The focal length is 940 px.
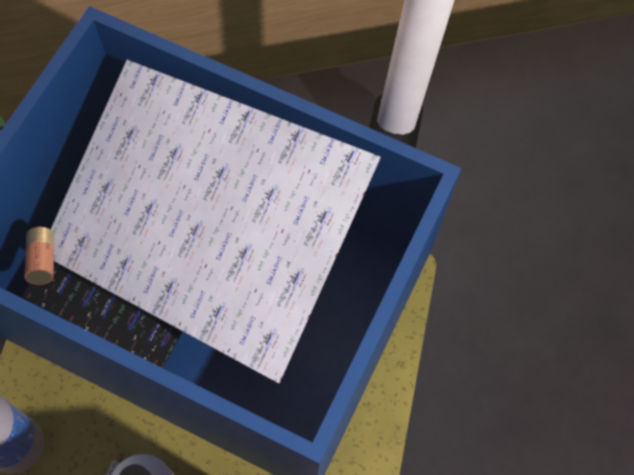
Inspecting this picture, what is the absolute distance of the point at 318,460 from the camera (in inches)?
30.12

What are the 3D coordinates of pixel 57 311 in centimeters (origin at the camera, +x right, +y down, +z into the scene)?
(-25.9, 7.4, 93.7)

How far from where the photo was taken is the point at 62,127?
3.146ft

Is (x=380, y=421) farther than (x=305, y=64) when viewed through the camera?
No

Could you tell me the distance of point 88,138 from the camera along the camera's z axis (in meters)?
1.028

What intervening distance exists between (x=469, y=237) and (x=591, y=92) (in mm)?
256

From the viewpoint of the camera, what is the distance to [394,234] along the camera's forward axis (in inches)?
40.84

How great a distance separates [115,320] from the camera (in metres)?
0.913

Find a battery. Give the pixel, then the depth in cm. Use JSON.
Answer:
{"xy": [39, 255], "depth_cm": 88.6}

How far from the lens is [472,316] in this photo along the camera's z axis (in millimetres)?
1047

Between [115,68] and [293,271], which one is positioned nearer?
[293,271]

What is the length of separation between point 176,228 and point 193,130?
0.094 m

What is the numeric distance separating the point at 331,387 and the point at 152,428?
0.195 meters

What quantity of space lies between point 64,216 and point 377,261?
35.1 cm

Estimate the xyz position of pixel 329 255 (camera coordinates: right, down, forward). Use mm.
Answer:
(11, 16, 796)

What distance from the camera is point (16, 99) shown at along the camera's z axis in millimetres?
1437

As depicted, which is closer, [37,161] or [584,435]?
[37,161]

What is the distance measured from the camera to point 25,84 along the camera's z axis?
4.614ft
